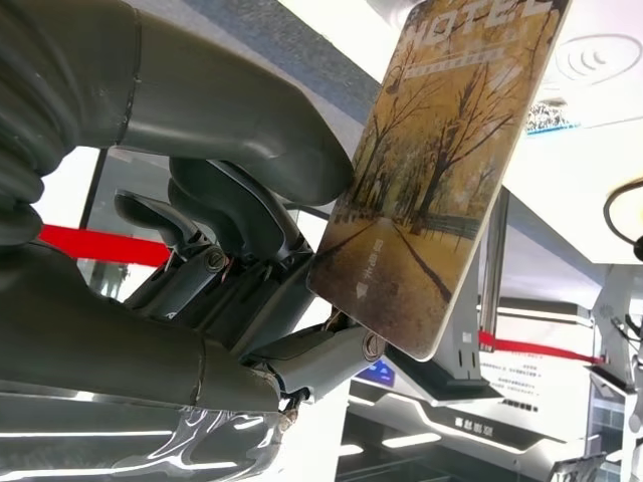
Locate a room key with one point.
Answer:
[440,171]

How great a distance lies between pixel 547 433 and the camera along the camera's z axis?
657.9 centimetres

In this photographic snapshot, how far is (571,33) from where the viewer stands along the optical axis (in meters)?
0.123

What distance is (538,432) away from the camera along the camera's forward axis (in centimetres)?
665.3

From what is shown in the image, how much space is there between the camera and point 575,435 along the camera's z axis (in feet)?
20.876

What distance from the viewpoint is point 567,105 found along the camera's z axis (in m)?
0.156
